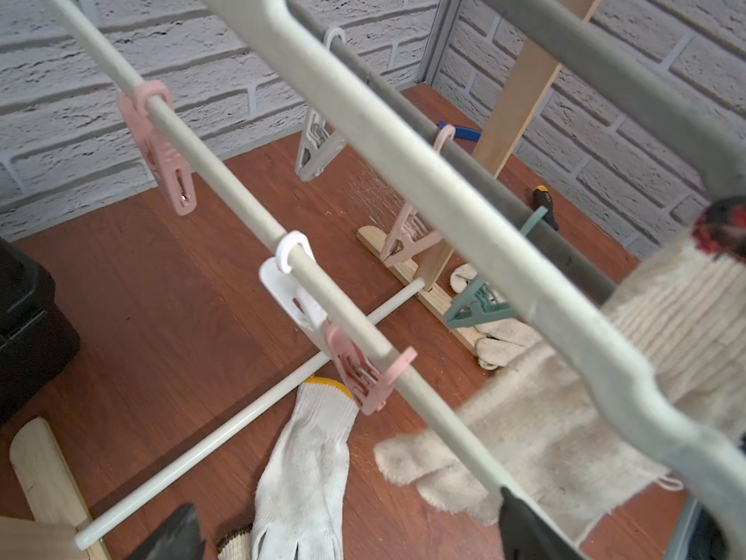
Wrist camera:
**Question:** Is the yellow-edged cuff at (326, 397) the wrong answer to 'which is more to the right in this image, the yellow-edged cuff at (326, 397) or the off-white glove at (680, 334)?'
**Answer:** yes

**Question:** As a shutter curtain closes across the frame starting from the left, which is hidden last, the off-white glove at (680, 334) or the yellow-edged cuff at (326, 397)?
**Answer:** the off-white glove

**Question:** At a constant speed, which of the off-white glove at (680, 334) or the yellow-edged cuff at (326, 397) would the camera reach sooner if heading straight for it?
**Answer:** the off-white glove

